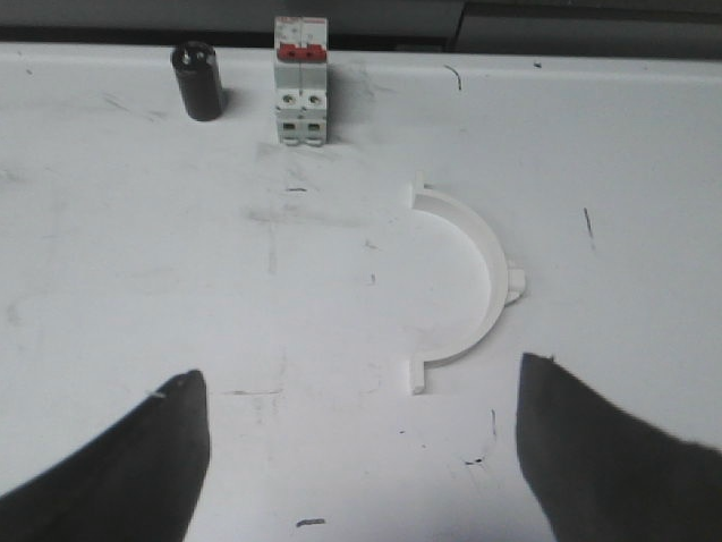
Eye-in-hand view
Would you say the point at (623, 123) sits under 1000 millimetres away from the camera? Reply YES or NO.
Answer:
YES
In terms of distance to the camera, which is greater: the point at (163, 451) or the point at (507, 274)?
Answer:
the point at (507, 274)
What is the distance between the camera and the point at (526, 485)?
Answer:
326 millimetres
How far into the scene is the point at (221, 338), counting from the camera?
Answer:
348 millimetres
Camera-to-point at (376, 430) range?
Answer:
333 millimetres
The point at (446, 81) is how far from the camera?
Answer:
450 millimetres
